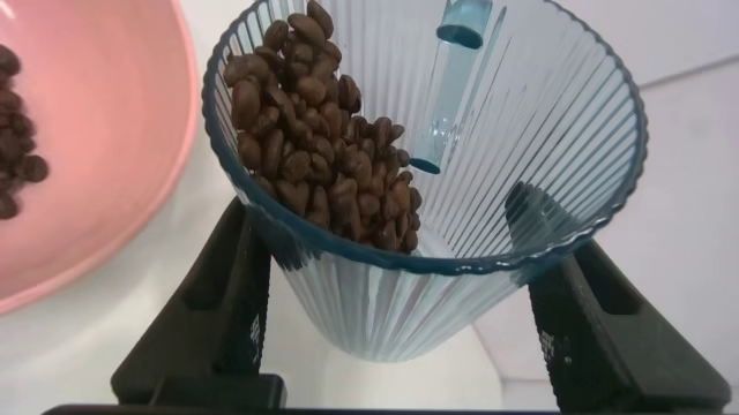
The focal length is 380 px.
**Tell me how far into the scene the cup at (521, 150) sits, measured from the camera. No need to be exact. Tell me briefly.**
Approximately 0.12 m.

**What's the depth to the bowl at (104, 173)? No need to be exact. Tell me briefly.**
Close to 0.12 m.

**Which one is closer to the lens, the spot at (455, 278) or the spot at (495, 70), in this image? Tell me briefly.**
the spot at (455, 278)

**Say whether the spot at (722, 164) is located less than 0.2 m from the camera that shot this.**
no

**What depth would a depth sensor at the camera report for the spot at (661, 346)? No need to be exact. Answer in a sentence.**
It's about 0.07 m away.

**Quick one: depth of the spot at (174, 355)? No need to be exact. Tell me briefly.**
0.07 m from the camera.

